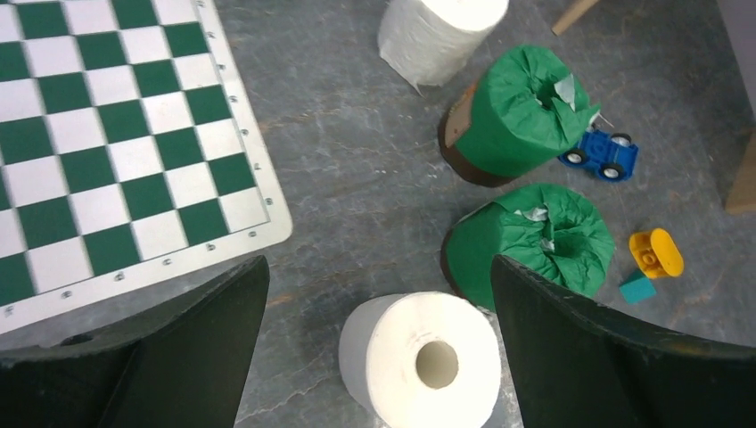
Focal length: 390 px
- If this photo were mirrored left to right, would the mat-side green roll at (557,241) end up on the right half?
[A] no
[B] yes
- A
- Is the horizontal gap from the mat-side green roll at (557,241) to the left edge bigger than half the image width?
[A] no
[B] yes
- B
